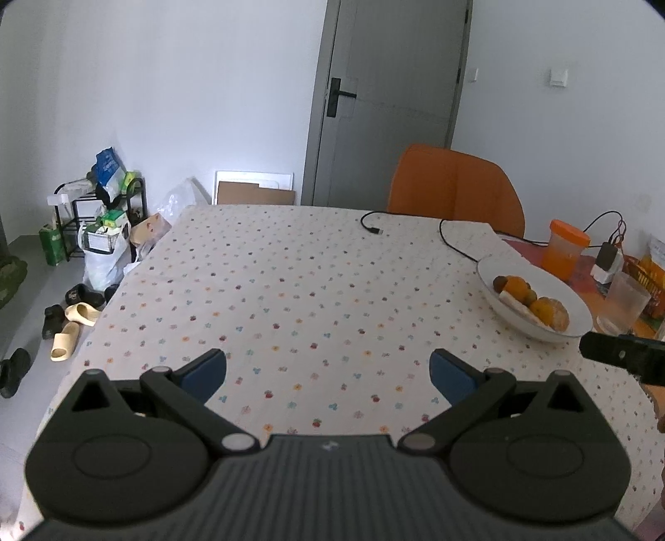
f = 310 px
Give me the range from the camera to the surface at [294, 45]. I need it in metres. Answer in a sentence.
In this image, the depth of the surface at [294, 45] is roughly 1.34 m.

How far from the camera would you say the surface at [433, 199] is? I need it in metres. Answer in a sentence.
Seen from the camera, the surface at [433, 199] lies at a depth of 0.83 m.

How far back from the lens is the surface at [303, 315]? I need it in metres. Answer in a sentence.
The depth of the surface at [303, 315] is 0.33 m.

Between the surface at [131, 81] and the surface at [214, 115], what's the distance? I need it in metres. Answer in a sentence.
A straight line from the surface at [131, 81] to the surface at [214, 115] would be 0.61 m long.

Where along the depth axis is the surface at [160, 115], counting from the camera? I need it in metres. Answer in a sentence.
Measured from the camera, the surface at [160, 115] is 1.41 m away.

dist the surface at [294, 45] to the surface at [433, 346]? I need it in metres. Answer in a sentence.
A string stretched from the surface at [294, 45] to the surface at [433, 346] would measure 1.72 m.

